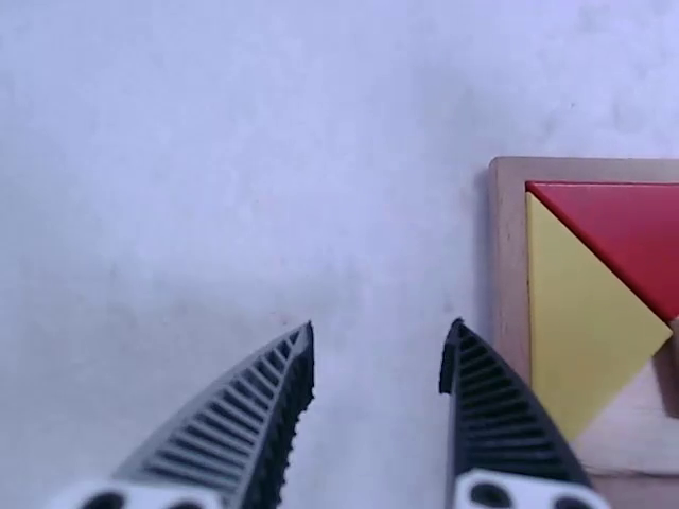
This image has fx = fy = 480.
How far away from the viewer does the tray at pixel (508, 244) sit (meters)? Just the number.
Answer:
0.157
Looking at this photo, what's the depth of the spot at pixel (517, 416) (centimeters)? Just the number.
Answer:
9.7
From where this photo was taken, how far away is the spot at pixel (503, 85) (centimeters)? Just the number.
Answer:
17.1
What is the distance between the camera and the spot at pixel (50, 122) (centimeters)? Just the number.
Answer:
16.4
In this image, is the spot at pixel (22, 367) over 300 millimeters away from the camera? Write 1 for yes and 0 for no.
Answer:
0
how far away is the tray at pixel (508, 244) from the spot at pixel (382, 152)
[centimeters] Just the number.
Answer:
5.2
